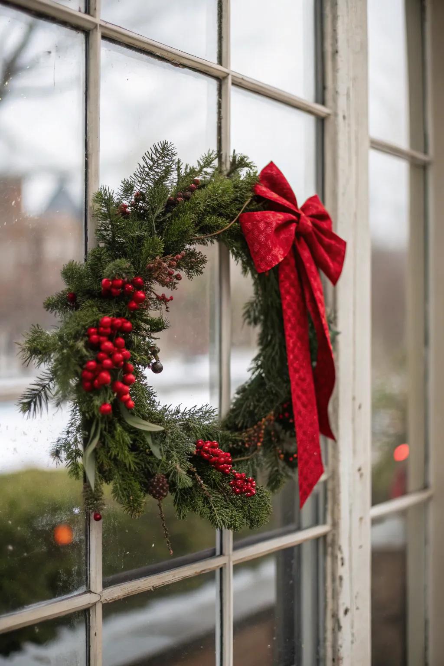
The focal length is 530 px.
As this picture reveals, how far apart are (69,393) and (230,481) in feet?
1.02

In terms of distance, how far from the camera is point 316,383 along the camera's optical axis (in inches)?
42.6

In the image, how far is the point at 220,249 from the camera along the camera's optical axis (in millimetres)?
1052

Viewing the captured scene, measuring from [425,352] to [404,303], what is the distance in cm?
17

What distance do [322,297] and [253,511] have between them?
42cm

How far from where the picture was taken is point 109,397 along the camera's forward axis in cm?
73

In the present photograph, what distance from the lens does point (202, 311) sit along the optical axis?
3.41ft

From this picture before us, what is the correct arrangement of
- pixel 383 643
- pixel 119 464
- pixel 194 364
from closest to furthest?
1. pixel 119 464
2. pixel 194 364
3. pixel 383 643

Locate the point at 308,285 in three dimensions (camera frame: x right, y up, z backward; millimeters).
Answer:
(170, 93, -1037)

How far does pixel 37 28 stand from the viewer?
0.82 m

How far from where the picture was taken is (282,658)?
3.86 feet

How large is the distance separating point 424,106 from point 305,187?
606mm

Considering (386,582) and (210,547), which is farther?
(386,582)

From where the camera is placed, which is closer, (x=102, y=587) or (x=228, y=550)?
(x=102, y=587)

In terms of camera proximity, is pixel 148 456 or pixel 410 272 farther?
pixel 410 272

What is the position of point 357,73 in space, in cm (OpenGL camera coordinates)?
(32, 62, -126)

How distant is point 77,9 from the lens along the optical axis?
0.87m

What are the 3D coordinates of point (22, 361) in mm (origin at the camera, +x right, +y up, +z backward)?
(-308, -45, -815)

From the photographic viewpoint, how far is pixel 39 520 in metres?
0.83

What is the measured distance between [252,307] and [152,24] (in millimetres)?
561

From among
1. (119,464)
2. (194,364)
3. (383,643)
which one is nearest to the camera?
(119,464)

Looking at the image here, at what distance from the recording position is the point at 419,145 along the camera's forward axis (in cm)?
154

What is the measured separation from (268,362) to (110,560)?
1.56ft
